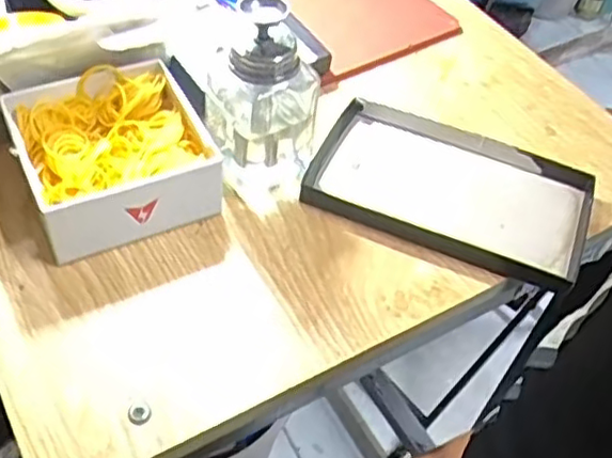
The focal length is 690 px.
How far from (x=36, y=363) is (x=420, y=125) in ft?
0.93

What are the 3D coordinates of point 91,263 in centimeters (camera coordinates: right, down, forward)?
(-12.2, 1.9, 39.1)

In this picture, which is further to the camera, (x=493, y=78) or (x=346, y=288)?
(x=493, y=78)

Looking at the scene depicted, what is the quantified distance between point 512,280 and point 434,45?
199mm

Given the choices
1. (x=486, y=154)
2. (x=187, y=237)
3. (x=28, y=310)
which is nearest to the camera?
(x=28, y=310)

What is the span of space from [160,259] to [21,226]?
0.08 metres

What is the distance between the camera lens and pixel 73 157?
41.0cm

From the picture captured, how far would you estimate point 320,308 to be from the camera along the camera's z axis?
1.271 ft

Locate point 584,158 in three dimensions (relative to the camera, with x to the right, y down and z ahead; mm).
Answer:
(193, -49, 479)

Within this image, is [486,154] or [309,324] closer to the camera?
[309,324]

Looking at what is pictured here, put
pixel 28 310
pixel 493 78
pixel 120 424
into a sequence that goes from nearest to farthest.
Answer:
pixel 120 424, pixel 28 310, pixel 493 78

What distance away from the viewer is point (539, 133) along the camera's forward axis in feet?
1.63

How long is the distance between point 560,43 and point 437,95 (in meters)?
1.16

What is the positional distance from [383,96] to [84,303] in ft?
0.86

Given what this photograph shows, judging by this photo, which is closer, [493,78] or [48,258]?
[48,258]

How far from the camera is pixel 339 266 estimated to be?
0.41 metres

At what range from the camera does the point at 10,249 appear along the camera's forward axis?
1.286 feet

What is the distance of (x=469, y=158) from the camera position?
0.48 meters

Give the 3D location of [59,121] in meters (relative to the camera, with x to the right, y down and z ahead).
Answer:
(-0.148, -0.065, 0.413)

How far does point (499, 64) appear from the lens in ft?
1.72

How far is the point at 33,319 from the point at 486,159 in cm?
30.5

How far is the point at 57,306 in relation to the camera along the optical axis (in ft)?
1.22

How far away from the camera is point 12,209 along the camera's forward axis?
0.41m
